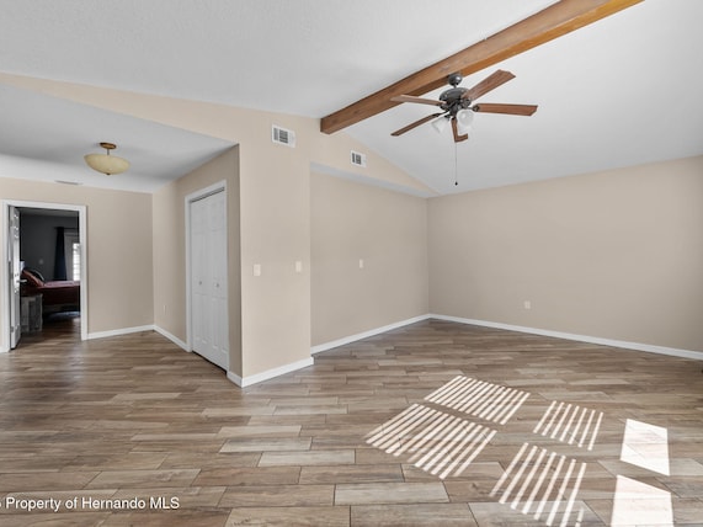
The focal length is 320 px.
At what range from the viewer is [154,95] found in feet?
8.66

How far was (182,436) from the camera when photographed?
7.39 ft

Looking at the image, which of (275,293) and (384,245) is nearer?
(275,293)

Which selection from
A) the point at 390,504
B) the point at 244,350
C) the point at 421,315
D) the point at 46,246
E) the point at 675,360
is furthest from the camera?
the point at 46,246

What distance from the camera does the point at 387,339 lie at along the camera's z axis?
4.84 metres

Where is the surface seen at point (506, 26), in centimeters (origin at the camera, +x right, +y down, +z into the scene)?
(113, -173, 231)

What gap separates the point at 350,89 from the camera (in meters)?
3.05

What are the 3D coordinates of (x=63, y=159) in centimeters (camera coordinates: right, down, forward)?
(-324, -117, 354)

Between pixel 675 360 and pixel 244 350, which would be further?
pixel 675 360

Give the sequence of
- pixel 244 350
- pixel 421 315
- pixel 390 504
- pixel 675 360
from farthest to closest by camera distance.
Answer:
pixel 421 315 → pixel 675 360 → pixel 244 350 → pixel 390 504

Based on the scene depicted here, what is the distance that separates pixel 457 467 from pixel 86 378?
12.2ft

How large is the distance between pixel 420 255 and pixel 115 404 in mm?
4969

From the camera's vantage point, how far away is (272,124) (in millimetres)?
3381

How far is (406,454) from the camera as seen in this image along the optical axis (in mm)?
2038

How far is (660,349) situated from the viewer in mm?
4009

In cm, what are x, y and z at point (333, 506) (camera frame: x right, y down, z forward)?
(-9, 124, 162)

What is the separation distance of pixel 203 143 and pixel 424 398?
3208mm

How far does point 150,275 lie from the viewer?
5.42 metres

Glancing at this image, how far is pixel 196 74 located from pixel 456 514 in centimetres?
333

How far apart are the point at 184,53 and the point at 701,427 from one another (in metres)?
4.53

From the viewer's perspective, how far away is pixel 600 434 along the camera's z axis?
2.25 meters

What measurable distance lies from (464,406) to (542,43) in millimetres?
2859

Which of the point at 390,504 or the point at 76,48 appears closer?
the point at 390,504
